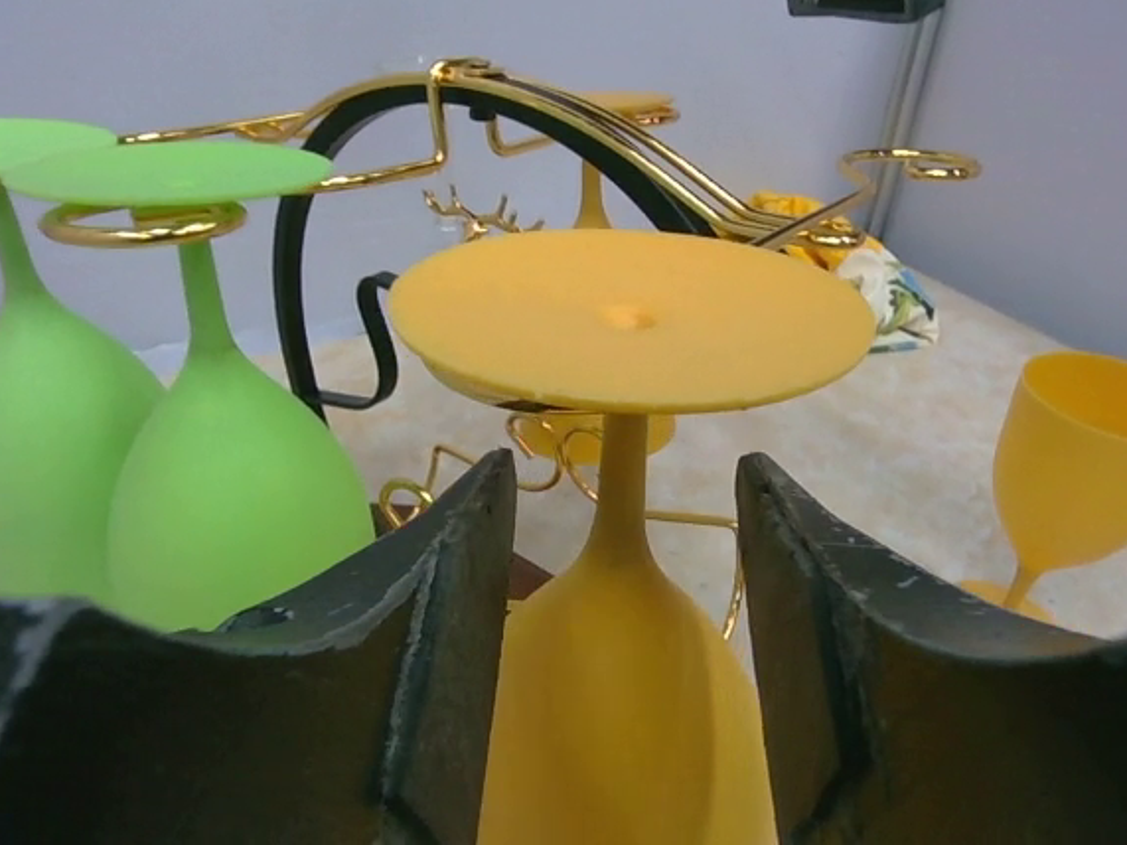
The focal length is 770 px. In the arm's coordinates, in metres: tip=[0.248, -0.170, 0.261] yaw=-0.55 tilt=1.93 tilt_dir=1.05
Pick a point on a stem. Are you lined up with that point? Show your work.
Stem: pixel (18, 273)
Where the gripper would land if lowered straight down: (628, 471)
Offset right in the image ≈ -0.207 m
Offset up in the image ≈ 0.117 m
Image right, in the arm's axes = (cos(yaw), sin(yaw)) = (cos(-0.55), sin(-0.55)) = (0.853, -0.523)
Image up, in the arm's axes = (-sin(yaw), cos(yaw)) = (0.523, 0.853)
Move = offset right · image right + offset up · image up = -0.207 · (0.853, -0.523) + 0.117 · (0.523, 0.853) = (-0.115, 0.208) m
Target = tip + move = (0.248, -0.170) + (-0.115, 0.208) = (0.133, 0.038) m
Length of the move = √((-0.115)² + 0.208²) = 0.238 m
Lined up (within 0.02 m)? 0.238 ≥ 0.02, so no
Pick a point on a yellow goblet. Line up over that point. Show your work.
Yellow goblet: pixel (1102, 439)
Where the gripper would land if lowered straight down: (628, 471)
Offset right in the image ≈ 0.209 m
Offset up in the image ≈ 0.158 m
Image right, in the arm's axes = (cos(yaw), sin(yaw)) = (cos(-0.55), sin(-0.55)) = (0.853, -0.523)
Image up, in the arm's axes = (-sin(yaw), cos(yaw)) = (0.523, 0.853)
Move = offset right · image right + offset up · image up = 0.209 · (0.853, -0.523) + 0.158 · (0.523, 0.853) = (0.261, 0.025) m
Target = tip + move = (0.248, -0.170) + (0.261, 0.025) = (0.509, -0.145) m
Length of the move = √(0.261² + 0.025²) = 0.262 m
Already lined up (within 0.02 m)? 0.262 ≥ 0.02, so no
